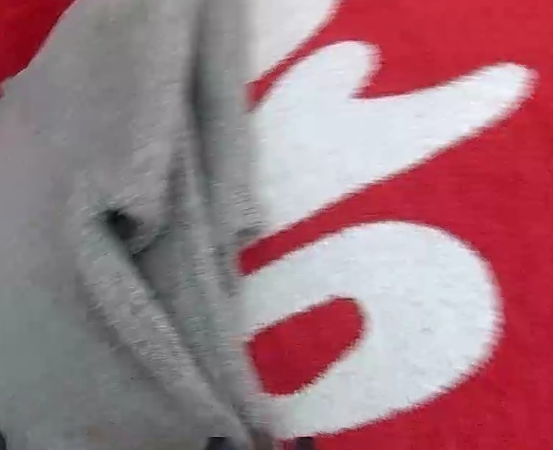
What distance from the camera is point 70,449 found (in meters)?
0.143

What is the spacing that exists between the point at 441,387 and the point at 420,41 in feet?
0.352

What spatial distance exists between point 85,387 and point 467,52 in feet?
0.566

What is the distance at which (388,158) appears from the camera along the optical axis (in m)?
0.130

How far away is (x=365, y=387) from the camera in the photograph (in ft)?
0.381

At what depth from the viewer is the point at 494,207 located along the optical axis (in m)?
0.110

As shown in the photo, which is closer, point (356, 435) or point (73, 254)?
point (356, 435)

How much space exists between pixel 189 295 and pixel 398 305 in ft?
0.219

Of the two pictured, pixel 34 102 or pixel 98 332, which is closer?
pixel 98 332

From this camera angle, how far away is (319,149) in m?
0.143

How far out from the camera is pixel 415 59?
0.133 metres

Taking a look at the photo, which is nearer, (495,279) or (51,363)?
(495,279)

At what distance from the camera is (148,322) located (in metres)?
0.139

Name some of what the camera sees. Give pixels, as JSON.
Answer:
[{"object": "grey garment", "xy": [82, 252]}]

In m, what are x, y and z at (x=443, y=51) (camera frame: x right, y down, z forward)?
(0.052, -0.058, 0.129)

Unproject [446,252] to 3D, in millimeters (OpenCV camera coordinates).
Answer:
(45, 6, 114)

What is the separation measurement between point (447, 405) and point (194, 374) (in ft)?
0.245

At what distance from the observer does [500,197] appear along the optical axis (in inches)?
4.32
